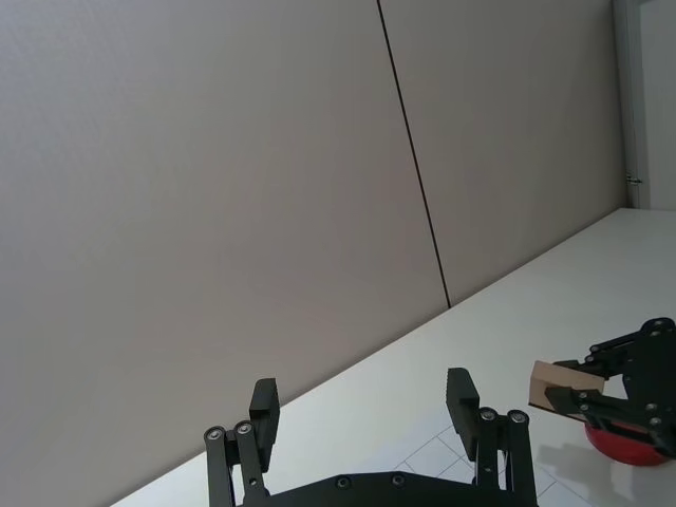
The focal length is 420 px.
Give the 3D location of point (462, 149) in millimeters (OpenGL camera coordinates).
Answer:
(173, 139, -589)

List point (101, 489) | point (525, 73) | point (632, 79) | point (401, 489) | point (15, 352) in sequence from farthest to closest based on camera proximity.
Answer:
point (632, 79) > point (525, 73) > point (101, 489) > point (15, 352) > point (401, 489)

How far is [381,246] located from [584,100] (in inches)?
18.39

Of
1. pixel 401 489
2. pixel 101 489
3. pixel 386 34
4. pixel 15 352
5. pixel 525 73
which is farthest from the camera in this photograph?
pixel 525 73

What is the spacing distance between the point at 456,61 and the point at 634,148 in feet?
1.384

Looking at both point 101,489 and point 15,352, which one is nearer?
point 15,352

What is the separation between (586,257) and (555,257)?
0.045 meters

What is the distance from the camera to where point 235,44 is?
426 millimetres

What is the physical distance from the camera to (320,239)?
50.0cm

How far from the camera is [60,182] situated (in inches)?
14.52

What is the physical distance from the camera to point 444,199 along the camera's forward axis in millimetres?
585

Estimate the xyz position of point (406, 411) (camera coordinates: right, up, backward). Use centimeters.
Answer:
(6.9, -17.1, -43.2)

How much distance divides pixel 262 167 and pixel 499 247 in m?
0.397

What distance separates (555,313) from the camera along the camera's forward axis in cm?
53.2

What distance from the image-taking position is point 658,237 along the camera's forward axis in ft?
2.166

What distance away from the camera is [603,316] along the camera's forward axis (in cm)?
50.3

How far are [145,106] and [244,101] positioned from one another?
0.097 meters

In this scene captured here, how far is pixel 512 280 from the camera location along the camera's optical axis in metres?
0.633

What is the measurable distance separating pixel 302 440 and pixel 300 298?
0.156 m

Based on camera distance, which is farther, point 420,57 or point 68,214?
point 420,57

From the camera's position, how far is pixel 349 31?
19.09 inches

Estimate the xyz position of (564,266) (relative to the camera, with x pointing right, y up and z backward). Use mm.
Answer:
(345, -30, -635)

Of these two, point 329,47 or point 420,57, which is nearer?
point 329,47
